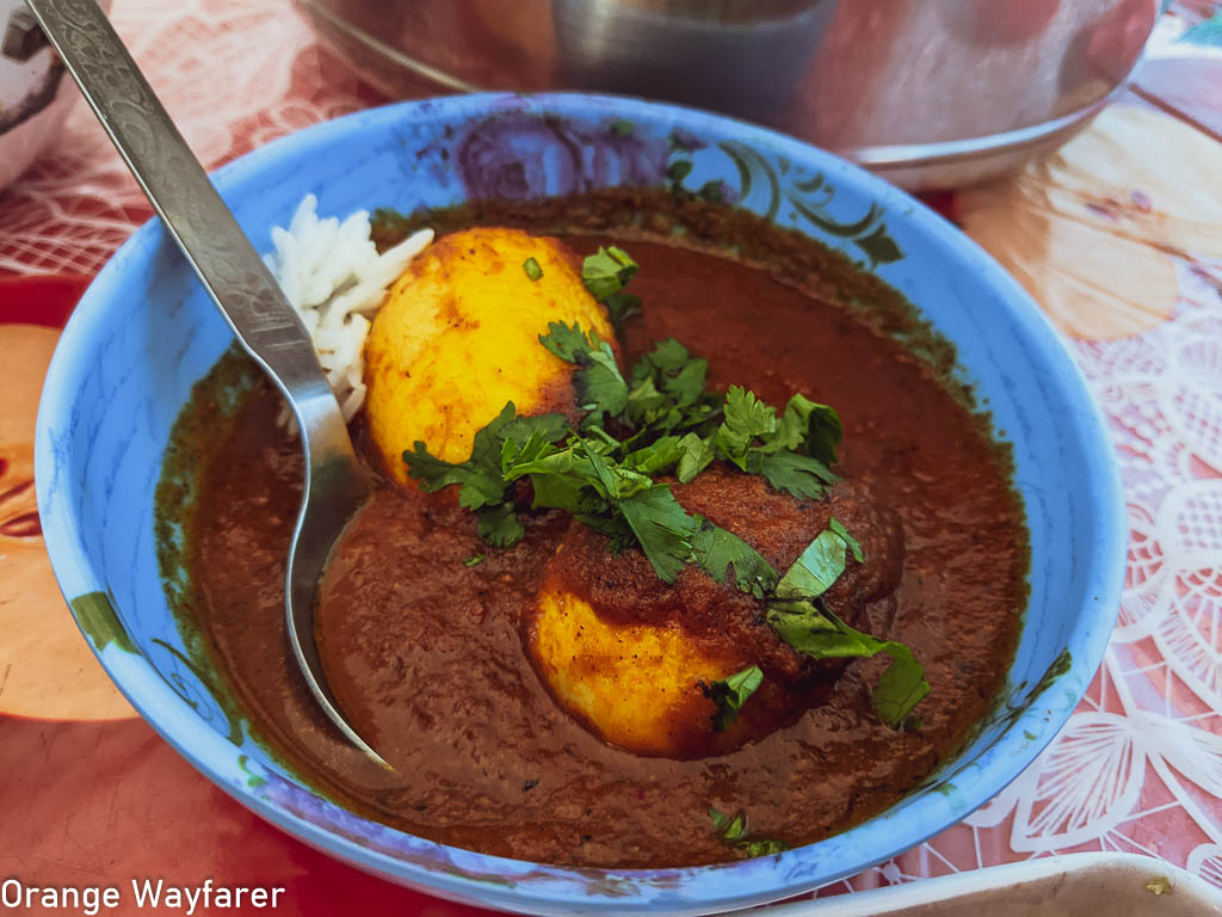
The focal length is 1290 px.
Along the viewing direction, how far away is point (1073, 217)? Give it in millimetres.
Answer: 296 mm
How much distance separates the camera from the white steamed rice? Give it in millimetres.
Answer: 231 mm
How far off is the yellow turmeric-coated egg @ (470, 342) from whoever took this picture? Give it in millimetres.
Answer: 211 mm
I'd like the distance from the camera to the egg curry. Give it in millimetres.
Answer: 185 mm
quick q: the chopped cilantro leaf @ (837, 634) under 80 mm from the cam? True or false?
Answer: false
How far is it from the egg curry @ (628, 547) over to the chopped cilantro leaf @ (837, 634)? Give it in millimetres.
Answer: 32 mm
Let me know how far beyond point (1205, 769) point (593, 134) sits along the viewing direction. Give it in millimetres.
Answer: 42 mm
